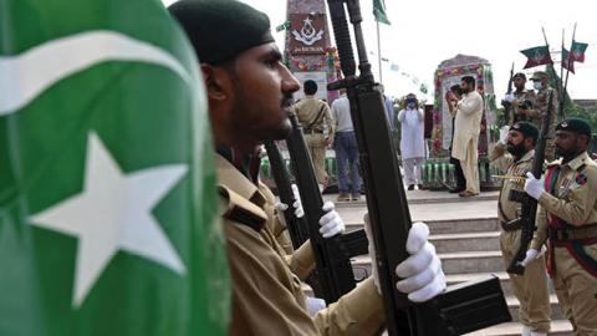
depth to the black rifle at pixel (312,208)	15.2 feet
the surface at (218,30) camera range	10.2 feet
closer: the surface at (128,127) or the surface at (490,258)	the surface at (128,127)
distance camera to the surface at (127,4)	8.5 feet
